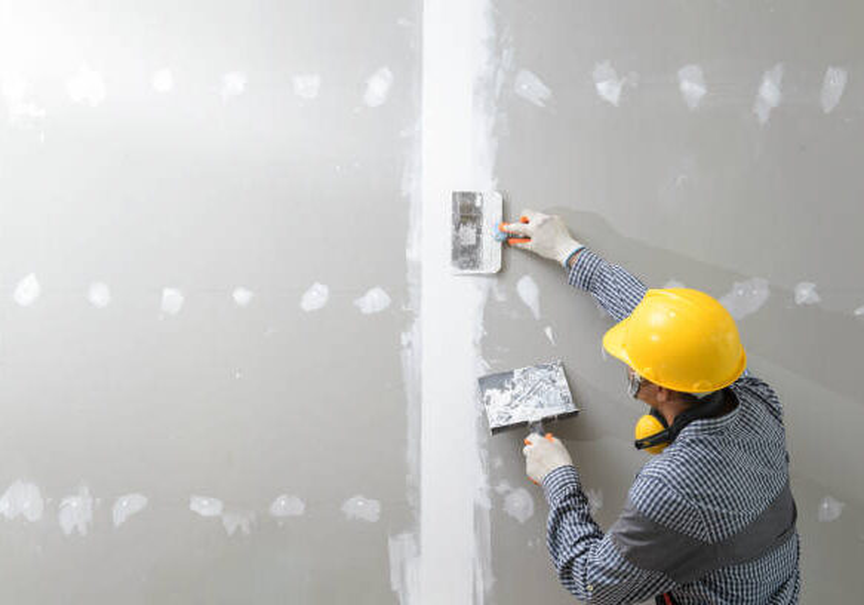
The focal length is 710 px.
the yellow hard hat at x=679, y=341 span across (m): 0.2
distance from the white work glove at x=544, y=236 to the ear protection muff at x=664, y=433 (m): 0.5
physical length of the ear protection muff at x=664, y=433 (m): 0.2
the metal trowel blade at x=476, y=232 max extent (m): 0.2
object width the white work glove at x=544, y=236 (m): 0.1
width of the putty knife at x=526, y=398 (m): 0.2
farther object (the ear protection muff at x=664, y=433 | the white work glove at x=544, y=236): white work glove
